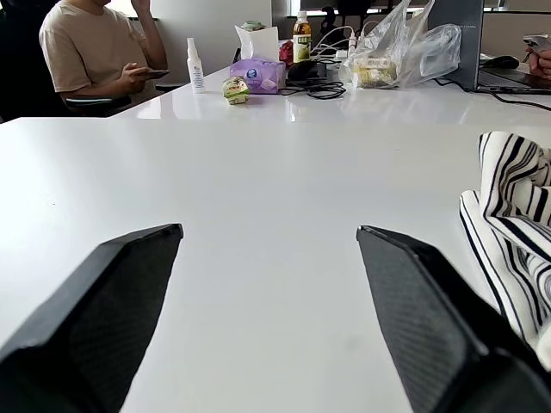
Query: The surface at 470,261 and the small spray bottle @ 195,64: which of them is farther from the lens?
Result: small spray bottle @ 195,64
